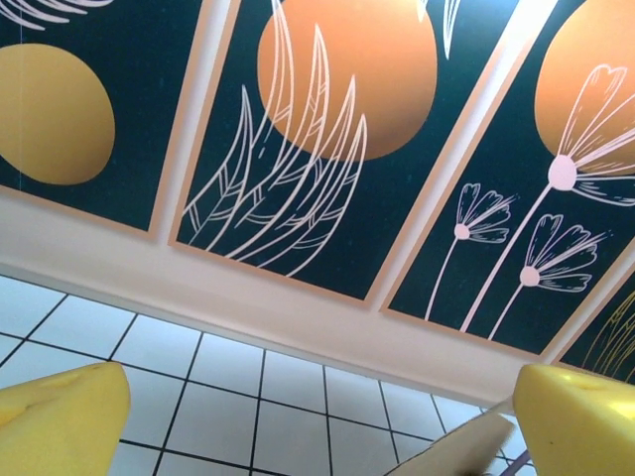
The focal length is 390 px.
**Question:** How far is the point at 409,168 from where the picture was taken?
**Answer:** Maybe 54.7 cm.

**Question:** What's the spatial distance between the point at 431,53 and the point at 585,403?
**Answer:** It's about 49.8 cm.

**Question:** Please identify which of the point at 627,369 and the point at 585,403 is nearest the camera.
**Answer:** the point at 585,403

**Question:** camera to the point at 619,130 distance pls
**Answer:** Looks like 53.3 cm.

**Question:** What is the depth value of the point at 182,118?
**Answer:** Close to 50.8 cm.

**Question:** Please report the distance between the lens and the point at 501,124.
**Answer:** It's 52.4 cm away.

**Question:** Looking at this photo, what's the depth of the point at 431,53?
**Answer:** Maybe 48.4 cm.

